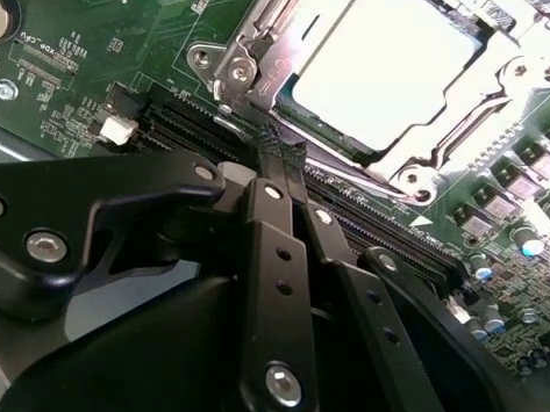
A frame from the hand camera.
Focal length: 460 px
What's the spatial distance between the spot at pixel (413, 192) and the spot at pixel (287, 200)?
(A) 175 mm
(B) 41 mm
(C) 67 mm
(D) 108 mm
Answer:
C
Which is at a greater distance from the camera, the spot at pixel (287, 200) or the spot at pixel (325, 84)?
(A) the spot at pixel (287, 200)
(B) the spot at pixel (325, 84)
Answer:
B
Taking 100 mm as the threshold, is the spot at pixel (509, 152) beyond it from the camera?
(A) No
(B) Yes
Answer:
B
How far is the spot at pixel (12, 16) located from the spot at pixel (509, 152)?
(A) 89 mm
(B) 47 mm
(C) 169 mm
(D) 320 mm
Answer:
C
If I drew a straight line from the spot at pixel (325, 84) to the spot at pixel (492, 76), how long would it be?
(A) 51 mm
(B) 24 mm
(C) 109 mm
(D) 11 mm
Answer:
A
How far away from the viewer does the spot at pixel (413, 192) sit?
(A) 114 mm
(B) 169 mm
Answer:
B
